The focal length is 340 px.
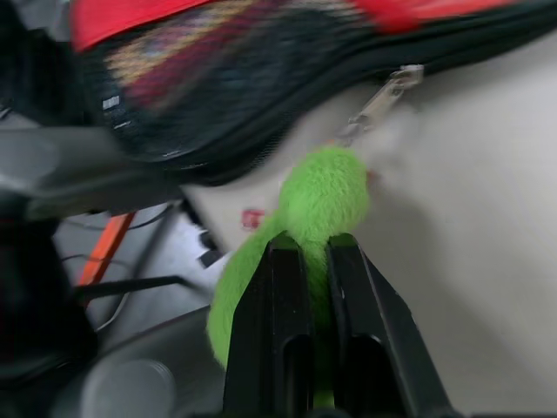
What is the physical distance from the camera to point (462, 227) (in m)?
0.117

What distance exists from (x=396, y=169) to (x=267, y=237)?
0.193 feet

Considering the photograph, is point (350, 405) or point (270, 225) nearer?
point (350, 405)

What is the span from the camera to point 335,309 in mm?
68

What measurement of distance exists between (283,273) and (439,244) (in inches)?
2.77

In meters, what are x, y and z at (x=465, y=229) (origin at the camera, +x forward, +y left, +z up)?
(0.117, -0.066, -0.007)

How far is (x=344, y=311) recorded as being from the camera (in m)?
0.066

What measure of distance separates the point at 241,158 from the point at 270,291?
80 millimetres

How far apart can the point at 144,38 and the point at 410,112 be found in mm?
118

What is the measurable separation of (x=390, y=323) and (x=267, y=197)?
8.6 centimetres

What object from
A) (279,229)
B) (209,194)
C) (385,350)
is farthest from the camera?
(209,194)

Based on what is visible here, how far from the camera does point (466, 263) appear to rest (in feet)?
0.376

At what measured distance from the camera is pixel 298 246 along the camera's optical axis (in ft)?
0.278

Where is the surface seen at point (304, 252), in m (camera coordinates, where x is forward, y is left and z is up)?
(0.085, -0.007, -0.011)

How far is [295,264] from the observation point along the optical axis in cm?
7.5

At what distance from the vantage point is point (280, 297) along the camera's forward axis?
0.070m

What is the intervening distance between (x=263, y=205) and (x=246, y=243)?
1.82 inches

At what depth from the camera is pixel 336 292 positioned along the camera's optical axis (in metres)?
0.070

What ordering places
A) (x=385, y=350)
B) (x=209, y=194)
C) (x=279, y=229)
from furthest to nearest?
(x=209, y=194)
(x=279, y=229)
(x=385, y=350)

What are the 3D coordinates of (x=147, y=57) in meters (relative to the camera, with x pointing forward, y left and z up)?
(0.151, 0.056, 0.067)

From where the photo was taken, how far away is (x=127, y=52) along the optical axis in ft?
0.507

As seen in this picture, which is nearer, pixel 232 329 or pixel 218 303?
pixel 232 329

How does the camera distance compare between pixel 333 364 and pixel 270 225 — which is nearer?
pixel 333 364
